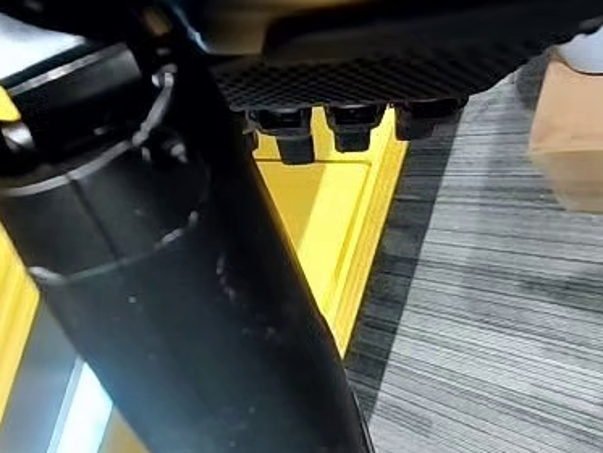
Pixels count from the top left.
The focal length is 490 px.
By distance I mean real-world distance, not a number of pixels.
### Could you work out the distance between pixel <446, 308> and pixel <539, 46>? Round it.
roughly 72cm

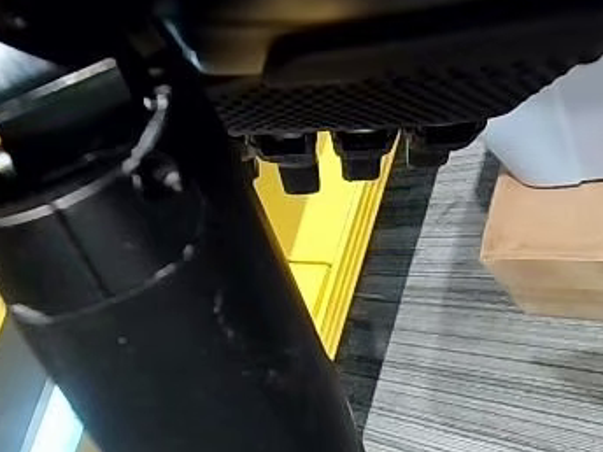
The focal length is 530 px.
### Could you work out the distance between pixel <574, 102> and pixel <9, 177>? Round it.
roughly 46cm

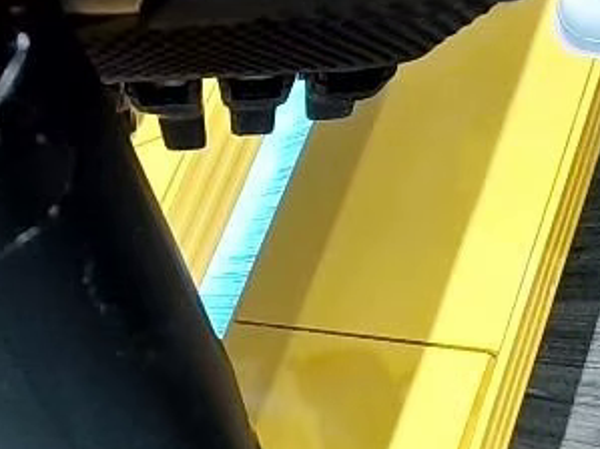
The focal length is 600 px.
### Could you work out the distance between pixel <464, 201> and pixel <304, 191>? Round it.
roughly 30cm

